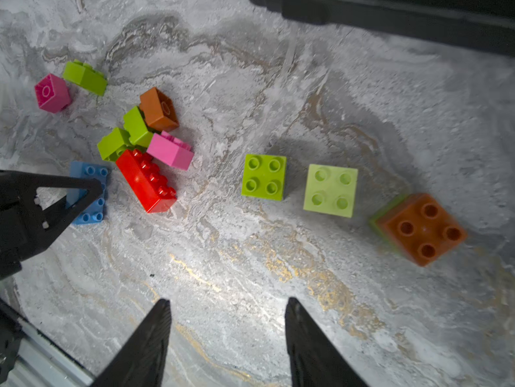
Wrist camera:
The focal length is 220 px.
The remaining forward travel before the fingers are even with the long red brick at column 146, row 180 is 12.7 cm.
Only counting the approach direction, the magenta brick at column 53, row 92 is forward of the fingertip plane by 22.8 cm.
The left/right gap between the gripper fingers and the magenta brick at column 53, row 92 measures 22.1 cm to the left.
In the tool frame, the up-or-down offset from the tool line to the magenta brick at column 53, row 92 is 6.4 cm up.
